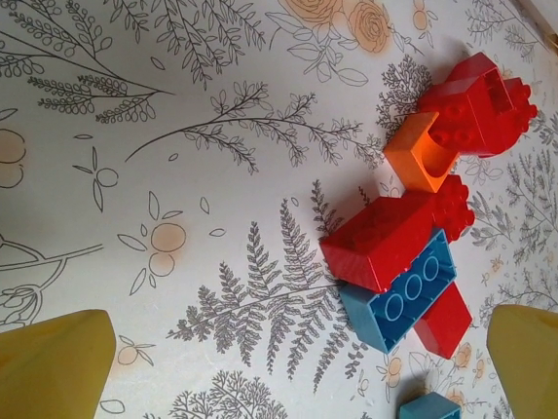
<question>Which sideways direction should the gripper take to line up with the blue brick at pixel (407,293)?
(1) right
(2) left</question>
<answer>(1) right</answer>
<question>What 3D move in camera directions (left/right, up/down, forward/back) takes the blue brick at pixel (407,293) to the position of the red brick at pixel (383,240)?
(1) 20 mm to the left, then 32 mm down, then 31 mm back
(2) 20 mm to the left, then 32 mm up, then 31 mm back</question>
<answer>(2) 20 mm to the left, then 32 mm up, then 31 mm back</answer>
